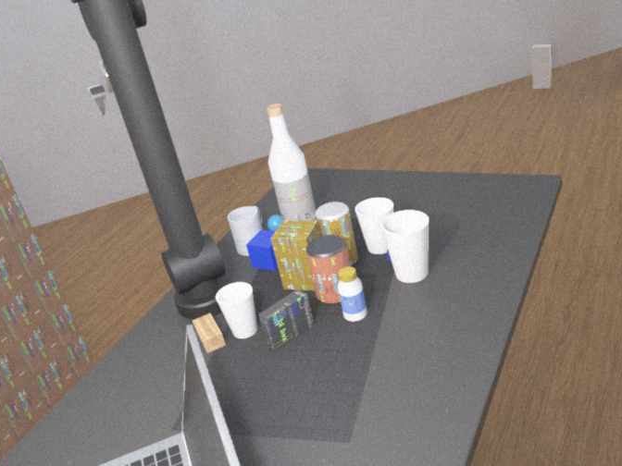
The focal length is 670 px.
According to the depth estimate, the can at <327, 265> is 3.9 feet from the camera.
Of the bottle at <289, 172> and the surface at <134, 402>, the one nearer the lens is the surface at <134, 402>.
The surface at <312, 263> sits 4.0 feet from the camera.
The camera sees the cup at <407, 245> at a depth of 3.9 feet.
